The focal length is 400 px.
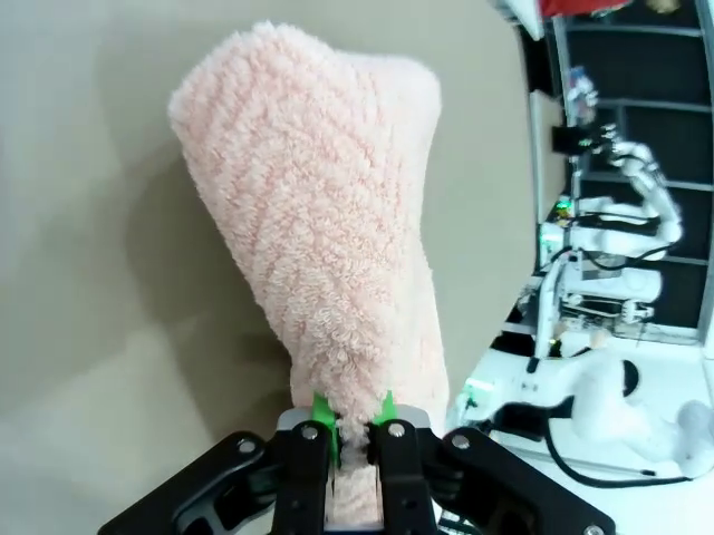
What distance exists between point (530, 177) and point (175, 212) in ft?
2.872

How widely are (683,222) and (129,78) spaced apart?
16.487ft

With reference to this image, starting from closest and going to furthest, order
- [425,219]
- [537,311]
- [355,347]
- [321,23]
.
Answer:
[355,347], [321,23], [425,219], [537,311]

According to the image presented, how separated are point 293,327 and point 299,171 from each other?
55mm

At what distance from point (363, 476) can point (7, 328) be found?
142mm

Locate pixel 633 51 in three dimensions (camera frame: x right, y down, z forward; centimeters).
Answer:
(295.0, -236.9, 310.8)

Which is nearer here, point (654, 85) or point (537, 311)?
point (537, 311)

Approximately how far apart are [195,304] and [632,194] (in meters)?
4.822

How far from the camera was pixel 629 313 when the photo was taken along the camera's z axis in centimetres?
238.2

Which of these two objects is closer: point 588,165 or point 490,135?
point 490,135

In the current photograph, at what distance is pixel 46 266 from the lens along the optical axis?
122mm

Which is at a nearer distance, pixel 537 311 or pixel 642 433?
pixel 642 433

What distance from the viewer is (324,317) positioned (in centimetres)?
14.0

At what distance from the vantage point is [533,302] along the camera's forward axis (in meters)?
1.954

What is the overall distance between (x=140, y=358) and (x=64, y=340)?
3.8 centimetres

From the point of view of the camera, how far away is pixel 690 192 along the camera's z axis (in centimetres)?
328.9

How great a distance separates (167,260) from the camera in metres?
0.170

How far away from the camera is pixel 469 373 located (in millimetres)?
560

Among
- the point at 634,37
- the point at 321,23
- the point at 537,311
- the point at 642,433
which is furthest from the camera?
the point at 634,37

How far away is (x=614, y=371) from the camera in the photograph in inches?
30.30

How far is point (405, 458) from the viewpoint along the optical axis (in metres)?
0.103

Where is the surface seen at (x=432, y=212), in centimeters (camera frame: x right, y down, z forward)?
(7.7, -6.2, 40.2)

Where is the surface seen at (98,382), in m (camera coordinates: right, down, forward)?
(-0.109, 0.046, 0.143)
